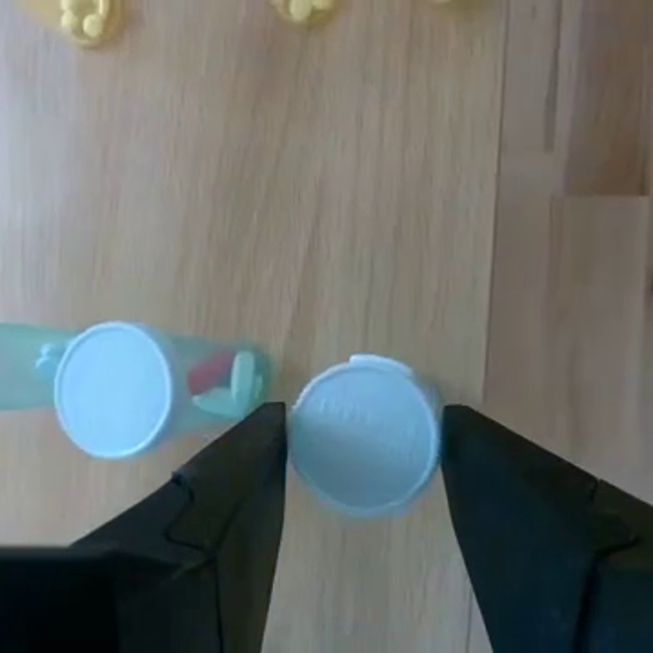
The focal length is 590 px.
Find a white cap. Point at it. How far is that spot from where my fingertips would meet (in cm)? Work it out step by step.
Where the fingertips would meet: at (375, 433), depth: about 11.0 cm
White cap: at (362, 419), depth: about 9.5 cm
Forward = object depth - fingertip depth = 9.5 - 11.0 = -1.5 cm
Right of the fingertips: about -0.3 cm
Down from the fingertips: about -0.5 cm
Total distance = sqrt(forward^2 + right^2 + down^2) = sqrt((-1.5)^2 + (-0.3)^2 + (-0.5)^2) = 1.6 cm
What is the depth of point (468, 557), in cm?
9.2
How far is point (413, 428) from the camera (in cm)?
9.4
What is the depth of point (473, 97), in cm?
15.8
